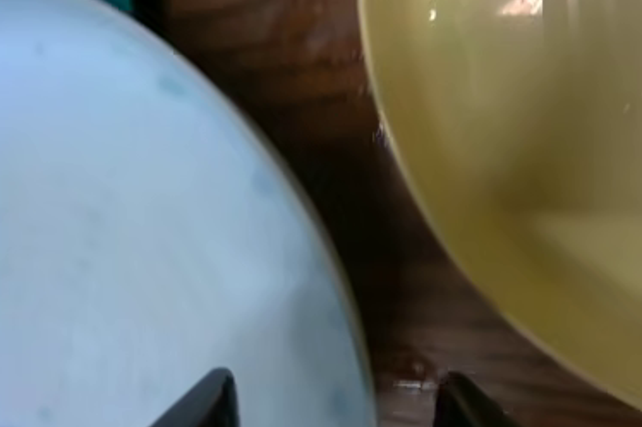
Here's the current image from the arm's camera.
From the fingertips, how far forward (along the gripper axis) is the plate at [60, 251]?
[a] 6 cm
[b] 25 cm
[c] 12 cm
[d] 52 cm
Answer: [a] 6 cm
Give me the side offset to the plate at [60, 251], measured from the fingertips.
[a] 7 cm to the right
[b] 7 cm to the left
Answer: [b] 7 cm to the left
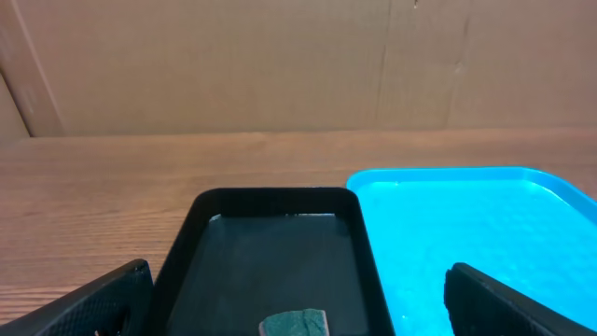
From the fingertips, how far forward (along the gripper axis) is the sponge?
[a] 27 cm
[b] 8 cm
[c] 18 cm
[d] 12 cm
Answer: [b] 8 cm
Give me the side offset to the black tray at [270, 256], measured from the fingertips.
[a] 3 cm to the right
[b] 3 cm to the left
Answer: [b] 3 cm to the left
